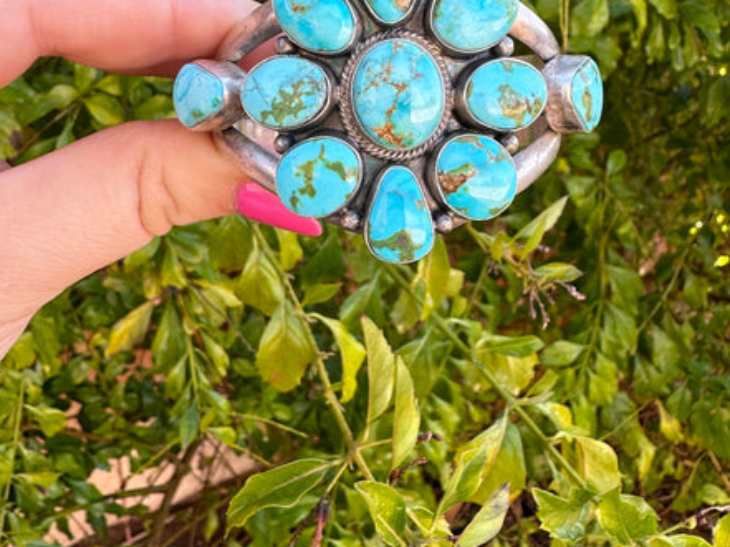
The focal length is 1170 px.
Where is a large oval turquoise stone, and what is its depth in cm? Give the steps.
Pixel: (398, 93)
Endpoints: (393, 38), (404, 148)
Span in the image = √((404 - 393)² + (148 - 38)²) = 111 px
Real span ≈ 1.7 cm
Distance = focal length · real span / span in the image = 1170 · 1.7 / 111 = 17.9 cm
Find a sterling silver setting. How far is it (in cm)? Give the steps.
Pixel: (393, 93)
Endpoints: (174, 93), (601, 93)
Span in the image = 601 - 174 = 427 px
Real span ≈ 6.7 cm
Distance = focal length · real span / span in the image = 1170 · 6.7 / 427 = 18.4 cm
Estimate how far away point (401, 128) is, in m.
0.177
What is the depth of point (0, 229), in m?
0.191
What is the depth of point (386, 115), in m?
0.176
